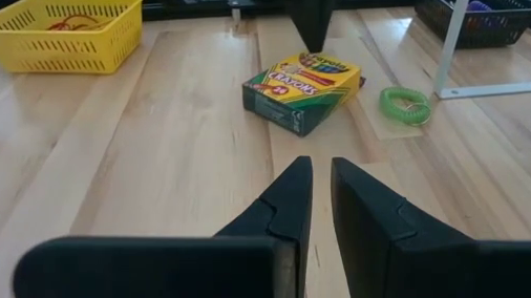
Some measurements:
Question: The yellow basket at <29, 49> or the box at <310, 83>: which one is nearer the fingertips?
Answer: The box.

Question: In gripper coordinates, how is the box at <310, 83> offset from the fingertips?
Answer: Right: 0.4 cm, down: 3.1 cm and forward: 20.9 cm.

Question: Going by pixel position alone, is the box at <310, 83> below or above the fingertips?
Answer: Above.

